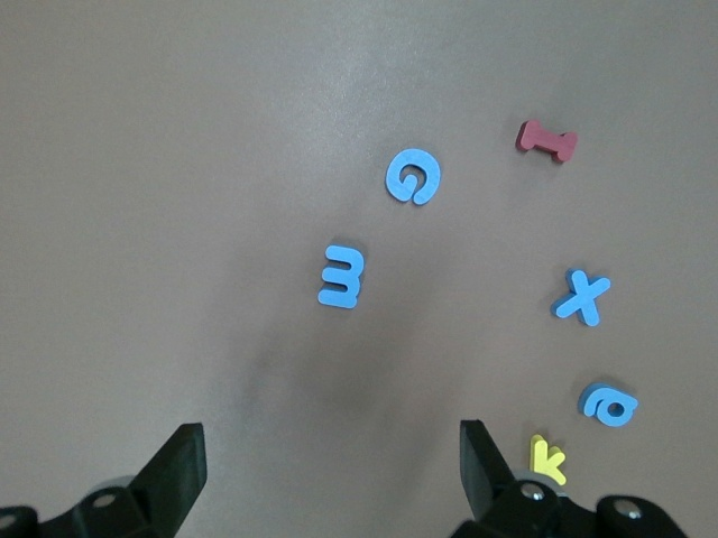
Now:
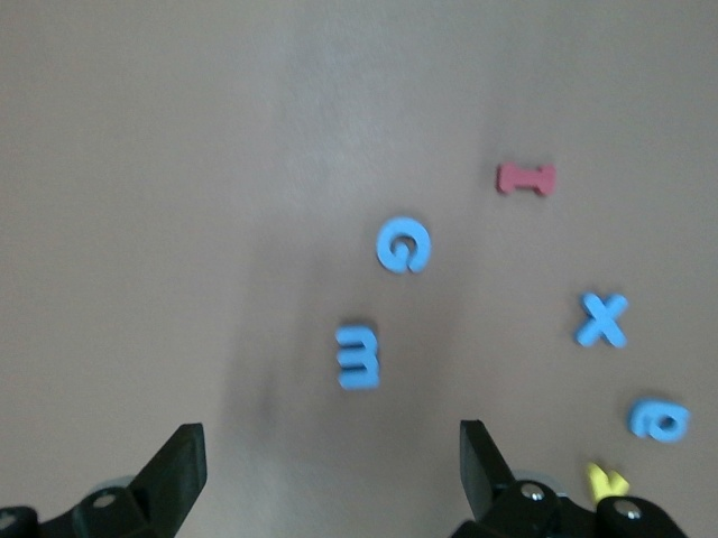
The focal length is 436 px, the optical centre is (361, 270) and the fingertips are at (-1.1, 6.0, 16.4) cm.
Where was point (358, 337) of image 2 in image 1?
[347, 257]
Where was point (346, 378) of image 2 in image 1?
[325, 293]
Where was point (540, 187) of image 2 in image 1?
[558, 153]
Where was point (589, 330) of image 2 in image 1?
[568, 304]
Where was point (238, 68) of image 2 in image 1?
out of view
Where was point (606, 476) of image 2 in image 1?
[547, 450]
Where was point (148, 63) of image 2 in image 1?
out of view
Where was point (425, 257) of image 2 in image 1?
[431, 193]
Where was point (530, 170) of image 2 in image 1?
[553, 134]
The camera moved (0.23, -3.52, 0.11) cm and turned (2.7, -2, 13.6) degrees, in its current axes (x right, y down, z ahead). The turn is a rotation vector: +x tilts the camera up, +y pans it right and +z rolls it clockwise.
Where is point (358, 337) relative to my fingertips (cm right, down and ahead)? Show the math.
In image 1: (347, 257)
Lens distortion: small
Corrected for the turn = (347, 257) rotated by (-2.7, 2, -13.6) degrees = (362, 279)
Parallax in y = 279 - 337 = -58 px
Pixels from centre = 279 - 270 = 9 px
Depth = (focal length * move down - pixels from centre * move ahead) / parallax = (436 * (-3.52) - 9 * 0.11) / (-58) = (-1534.72 - 0.99) / (-58) = -1535.71 / (-58) = 26.5 cm
Right of the camera = (x - centre x) * depth / focal length = (358 - 361) * 26.5 / 436 = -0.2 cm
Down from the camera = (y - centre y) * depth / focal length = (337 - 270) * 26.5 / 436 = 4.1 cm
From the fingertips = (right, down, depth) - fingertips = (-0.2, 4.1, 26.5) - (-1.1, 6.0, 16.4) = (0.9, -1.9, 10.1) cm
If I closed now, would that point be between the fingertips? no
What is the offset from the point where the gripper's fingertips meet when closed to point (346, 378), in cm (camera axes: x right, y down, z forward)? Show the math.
In image 1: (325, 293)
Lens distortion: small
Corrected for the turn = (325, 293) rotated by (-2.7, 2, -13.6) degrees = (349, 319)
Parallax in y = 319 - 378 = -59 px
Pixels from centre = 319 - 270 = 49 px
Depth = (focal length * move down - pixels from centre * move ahead) / parallax = (436 * (-3.52) - 49 * 0.11) / (-59) = (-1534.72 - 5.39) / (-59) = -1540.11 / (-59) = 26.1 cm
Right of the camera = (x - centre x) * depth / focal length = (346 - 361) * 26.1 / 436 = -0.9 cm
Down from the camera = (y - centre y) * depth / focal length = (378 - 270) * 26.1 / 436 = 6.5 cm
From the fingertips = (right, down, depth) - fingertips = (-0.9, 6.5, 26.1) - (-1.1, 6.0, 16.4) = (0.2, 0.5, 9.7) cm
If I closed now, would that point be between the fingertips? no
